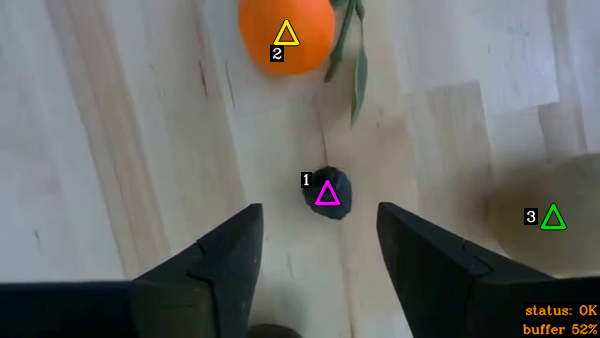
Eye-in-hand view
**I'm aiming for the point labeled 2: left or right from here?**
left

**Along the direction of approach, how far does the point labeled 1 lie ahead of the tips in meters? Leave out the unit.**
0.032

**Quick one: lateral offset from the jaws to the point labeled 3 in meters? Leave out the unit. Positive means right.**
0.099

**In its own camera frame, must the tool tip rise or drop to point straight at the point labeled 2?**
up

